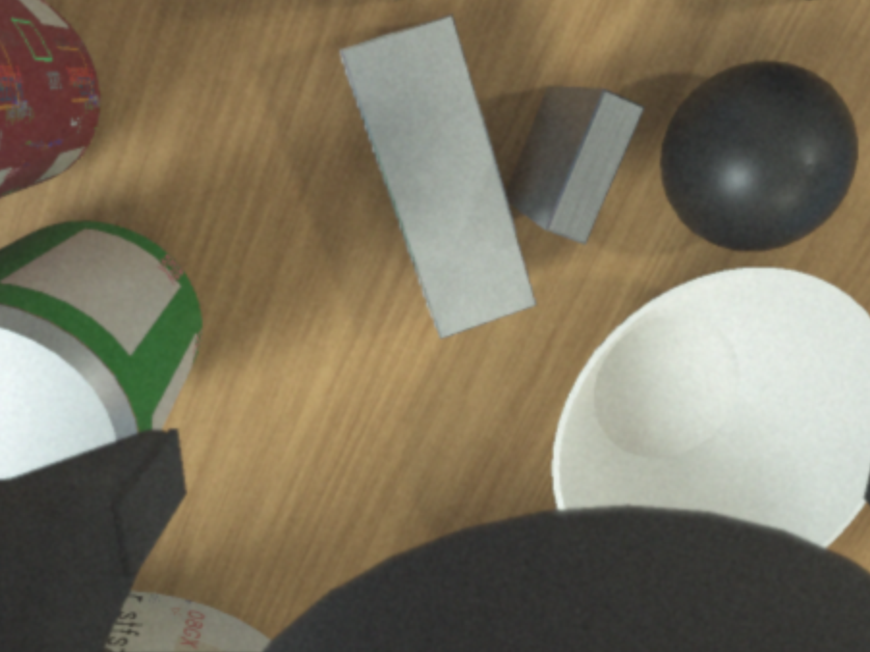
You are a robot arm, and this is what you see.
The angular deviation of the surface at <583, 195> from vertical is 90°.
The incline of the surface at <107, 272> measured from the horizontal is 90°.
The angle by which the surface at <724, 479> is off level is 59°.
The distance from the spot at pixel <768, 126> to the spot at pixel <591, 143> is 6.0 cm.
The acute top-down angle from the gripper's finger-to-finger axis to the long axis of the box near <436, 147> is 72°.
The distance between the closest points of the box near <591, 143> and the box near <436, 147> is 0.4 cm.
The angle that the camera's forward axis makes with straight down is 19°.
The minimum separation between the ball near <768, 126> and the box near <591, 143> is 2.6 cm.
